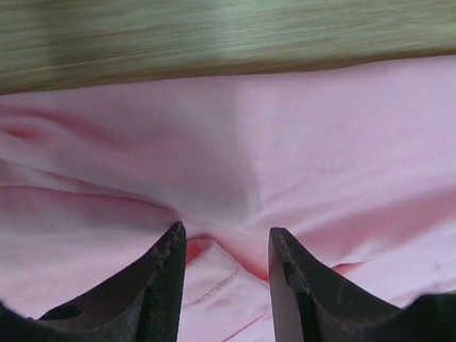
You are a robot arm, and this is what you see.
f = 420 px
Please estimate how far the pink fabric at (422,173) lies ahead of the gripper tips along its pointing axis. 4.9 cm.
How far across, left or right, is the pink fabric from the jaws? 9.3 cm to the right.
